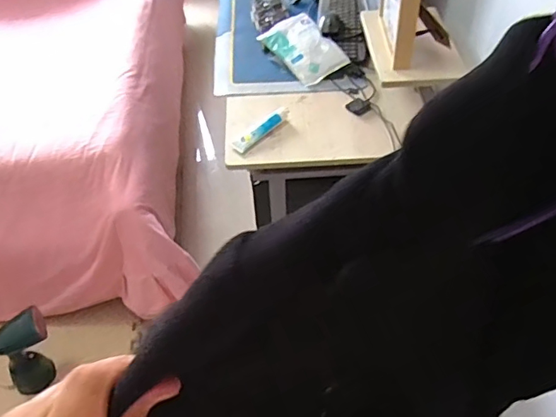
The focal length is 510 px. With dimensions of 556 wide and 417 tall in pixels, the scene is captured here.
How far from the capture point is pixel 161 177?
1703 mm

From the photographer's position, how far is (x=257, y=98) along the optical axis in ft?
4.346

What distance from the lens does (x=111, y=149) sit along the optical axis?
1420mm

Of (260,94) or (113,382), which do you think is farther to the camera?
(260,94)

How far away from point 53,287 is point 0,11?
111.8cm

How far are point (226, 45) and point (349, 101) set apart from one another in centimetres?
41.1

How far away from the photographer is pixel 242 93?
4.409ft

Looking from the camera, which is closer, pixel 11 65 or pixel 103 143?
pixel 103 143

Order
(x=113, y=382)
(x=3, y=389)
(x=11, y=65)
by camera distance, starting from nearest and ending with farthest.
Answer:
(x=113, y=382) < (x=3, y=389) < (x=11, y=65)

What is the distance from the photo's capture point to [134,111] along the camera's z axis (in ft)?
5.196

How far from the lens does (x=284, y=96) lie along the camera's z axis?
129.6 cm

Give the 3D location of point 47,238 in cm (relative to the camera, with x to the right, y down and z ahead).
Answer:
(-65.7, 8.7, 149.1)

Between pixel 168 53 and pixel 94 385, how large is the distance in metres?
2.036

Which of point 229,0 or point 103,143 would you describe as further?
point 229,0

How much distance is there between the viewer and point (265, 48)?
1.445 m

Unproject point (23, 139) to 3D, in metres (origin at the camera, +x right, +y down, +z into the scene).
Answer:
(-0.705, -0.191, 1.458)

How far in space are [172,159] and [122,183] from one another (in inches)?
20.40

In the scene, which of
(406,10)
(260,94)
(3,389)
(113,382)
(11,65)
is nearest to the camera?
(113,382)

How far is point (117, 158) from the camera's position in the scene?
1411mm

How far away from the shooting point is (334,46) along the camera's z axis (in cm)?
140.1

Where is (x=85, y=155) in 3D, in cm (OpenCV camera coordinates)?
(-52.3, -14.5, 141.9)

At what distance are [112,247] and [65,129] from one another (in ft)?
1.198

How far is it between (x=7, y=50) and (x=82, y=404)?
191.4cm
